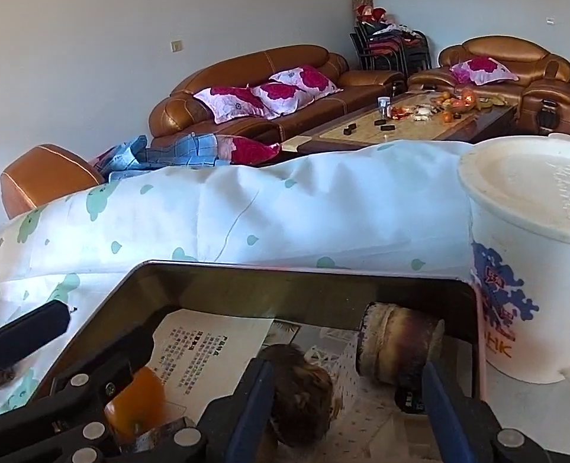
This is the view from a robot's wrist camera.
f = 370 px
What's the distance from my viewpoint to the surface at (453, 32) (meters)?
~3.29 metres
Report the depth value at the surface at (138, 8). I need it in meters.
~2.25 metres
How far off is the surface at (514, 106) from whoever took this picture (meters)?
~1.78 metres
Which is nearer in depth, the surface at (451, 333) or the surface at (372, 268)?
The surface at (451, 333)
